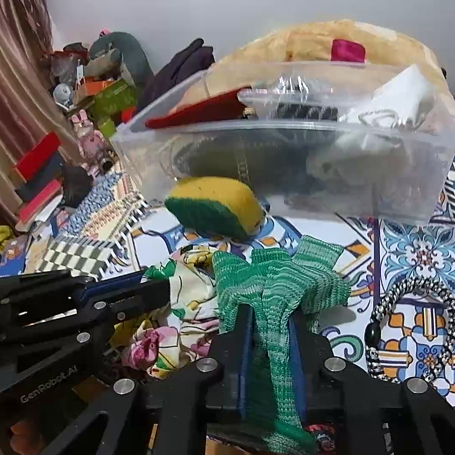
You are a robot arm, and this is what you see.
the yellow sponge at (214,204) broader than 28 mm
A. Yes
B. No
A
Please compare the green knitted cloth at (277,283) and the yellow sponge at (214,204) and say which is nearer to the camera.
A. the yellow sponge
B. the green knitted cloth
B
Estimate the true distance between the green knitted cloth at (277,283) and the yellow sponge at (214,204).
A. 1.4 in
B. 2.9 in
B
